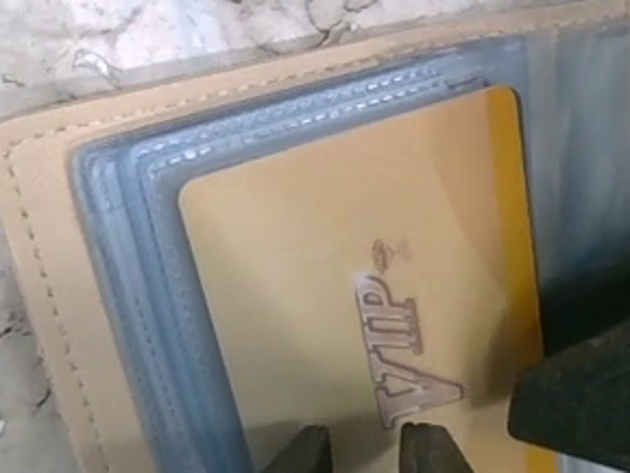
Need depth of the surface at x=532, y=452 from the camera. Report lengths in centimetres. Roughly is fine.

17

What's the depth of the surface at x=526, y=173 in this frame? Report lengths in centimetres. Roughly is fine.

15

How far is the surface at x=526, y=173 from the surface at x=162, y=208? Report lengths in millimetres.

58

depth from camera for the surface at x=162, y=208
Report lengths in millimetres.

137

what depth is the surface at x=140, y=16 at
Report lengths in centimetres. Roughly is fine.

14

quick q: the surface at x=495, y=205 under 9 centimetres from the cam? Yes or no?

No.

